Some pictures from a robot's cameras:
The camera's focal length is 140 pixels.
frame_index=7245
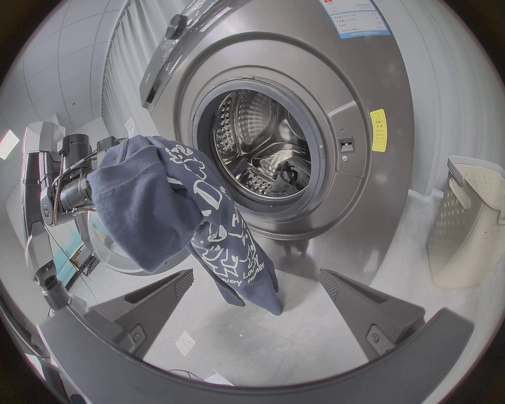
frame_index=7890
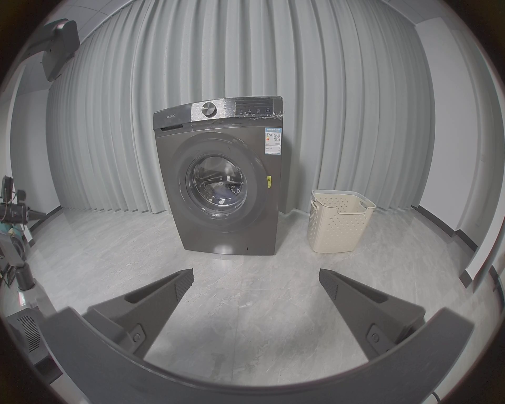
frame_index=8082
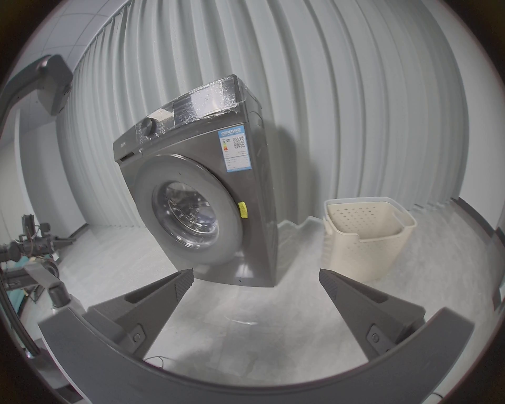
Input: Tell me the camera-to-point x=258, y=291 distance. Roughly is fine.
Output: 619 millimetres
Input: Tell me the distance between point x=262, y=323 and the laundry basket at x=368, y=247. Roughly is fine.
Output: 537 millimetres
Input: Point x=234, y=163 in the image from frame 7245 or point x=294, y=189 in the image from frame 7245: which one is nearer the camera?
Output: point x=294, y=189 in the image from frame 7245
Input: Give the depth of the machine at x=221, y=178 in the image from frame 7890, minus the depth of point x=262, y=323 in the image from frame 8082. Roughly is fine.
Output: 269 millimetres
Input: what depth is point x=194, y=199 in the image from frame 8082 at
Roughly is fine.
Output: 568 millimetres
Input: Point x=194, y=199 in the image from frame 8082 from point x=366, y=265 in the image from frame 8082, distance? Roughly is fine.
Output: 809 millimetres
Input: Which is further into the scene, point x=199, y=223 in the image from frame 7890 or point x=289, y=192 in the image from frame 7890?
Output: point x=289, y=192 in the image from frame 7890
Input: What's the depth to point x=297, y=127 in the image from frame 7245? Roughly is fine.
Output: 434 millimetres
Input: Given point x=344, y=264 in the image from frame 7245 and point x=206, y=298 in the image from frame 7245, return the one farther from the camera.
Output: point x=206, y=298 in the image from frame 7245
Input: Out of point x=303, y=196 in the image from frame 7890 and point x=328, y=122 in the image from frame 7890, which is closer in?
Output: point x=328, y=122 in the image from frame 7890
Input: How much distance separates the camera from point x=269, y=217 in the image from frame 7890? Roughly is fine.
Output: 685 millimetres
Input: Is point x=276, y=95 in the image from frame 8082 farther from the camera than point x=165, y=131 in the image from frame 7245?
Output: yep
